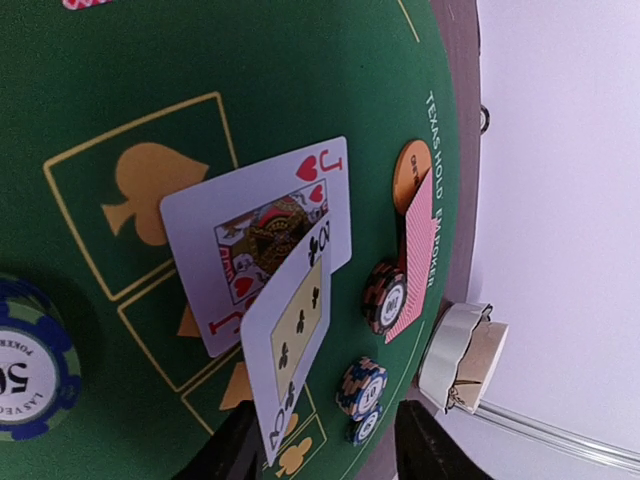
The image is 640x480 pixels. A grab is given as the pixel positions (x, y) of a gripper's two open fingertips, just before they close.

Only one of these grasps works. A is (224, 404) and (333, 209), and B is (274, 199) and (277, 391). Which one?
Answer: B

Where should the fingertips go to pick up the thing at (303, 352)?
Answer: [[189, 424], [305, 211]]

